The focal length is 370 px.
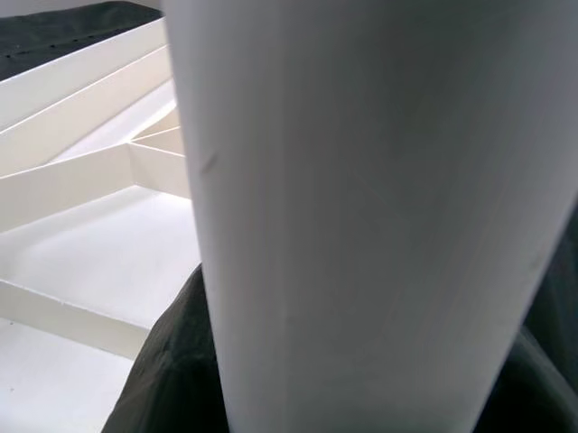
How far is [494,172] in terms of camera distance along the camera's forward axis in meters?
0.046

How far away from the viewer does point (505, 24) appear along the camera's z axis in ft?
0.131

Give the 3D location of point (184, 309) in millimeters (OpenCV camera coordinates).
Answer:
(-19, 17, 65)

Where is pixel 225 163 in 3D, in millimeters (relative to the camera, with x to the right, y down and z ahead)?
(-9, -7, 53)

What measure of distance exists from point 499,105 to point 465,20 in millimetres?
11

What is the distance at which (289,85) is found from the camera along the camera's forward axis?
45 millimetres

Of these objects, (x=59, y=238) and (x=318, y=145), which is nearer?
(x=318, y=145)

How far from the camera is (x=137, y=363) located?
0.063m

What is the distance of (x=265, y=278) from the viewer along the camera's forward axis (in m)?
0.055

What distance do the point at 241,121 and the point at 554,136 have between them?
41mm

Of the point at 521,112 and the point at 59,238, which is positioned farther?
the point at 59,238

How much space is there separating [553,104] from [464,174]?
13 mm

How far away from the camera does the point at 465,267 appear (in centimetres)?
5.1

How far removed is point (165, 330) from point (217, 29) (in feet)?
0.161

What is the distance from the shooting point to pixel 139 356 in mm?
64

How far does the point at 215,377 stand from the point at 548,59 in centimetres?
6.5

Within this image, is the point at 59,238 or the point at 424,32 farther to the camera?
the point at 59,238

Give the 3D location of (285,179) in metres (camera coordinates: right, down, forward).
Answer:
(0.000, -0.005, 0.049)

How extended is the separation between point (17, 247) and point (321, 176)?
0.255 metres

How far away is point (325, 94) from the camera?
4.4 cm

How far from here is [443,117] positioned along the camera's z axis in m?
0.043
